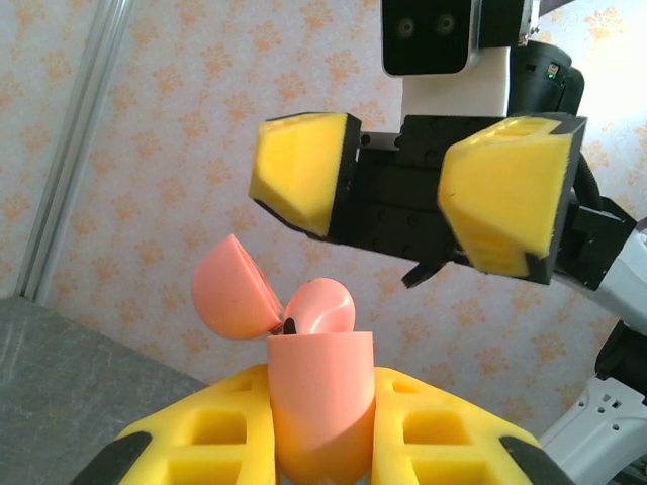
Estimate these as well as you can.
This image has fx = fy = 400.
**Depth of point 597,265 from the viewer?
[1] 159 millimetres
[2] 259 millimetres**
[2]

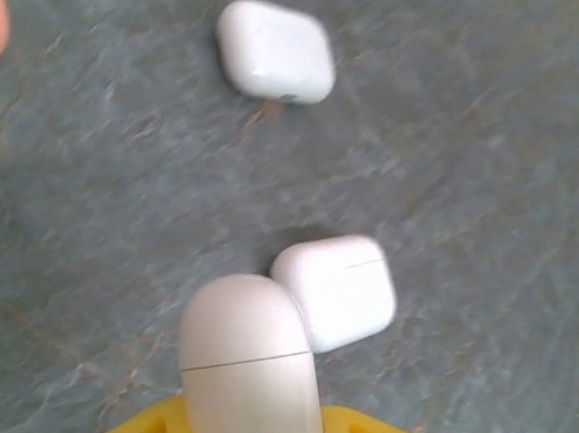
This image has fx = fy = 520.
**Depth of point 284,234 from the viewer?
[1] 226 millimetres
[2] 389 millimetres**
[1]

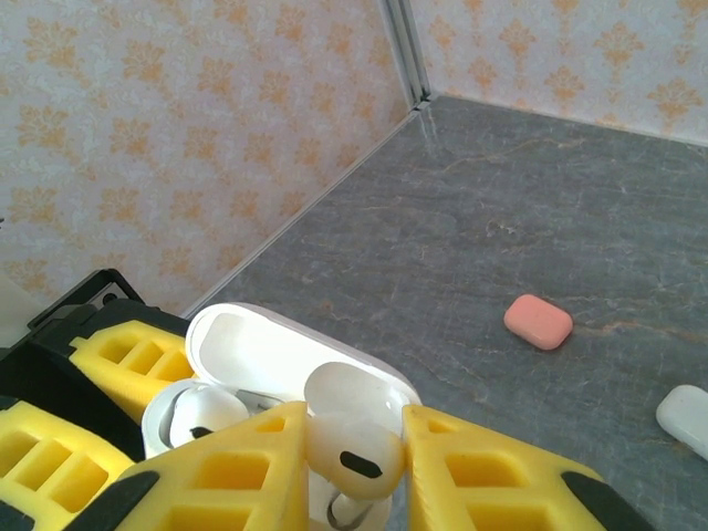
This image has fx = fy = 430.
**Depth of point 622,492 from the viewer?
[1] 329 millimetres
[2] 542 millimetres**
[1]

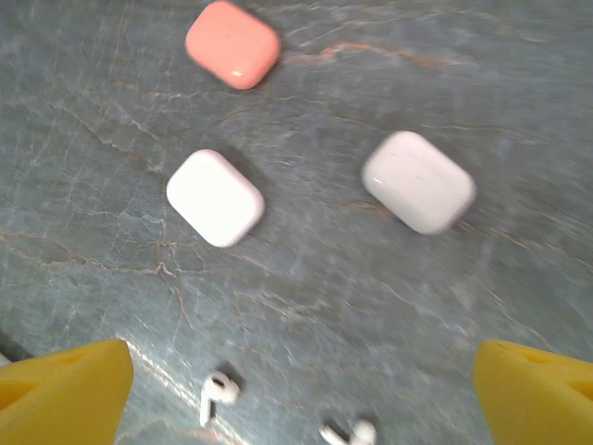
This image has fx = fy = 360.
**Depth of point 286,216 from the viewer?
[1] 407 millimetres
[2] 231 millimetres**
[2]

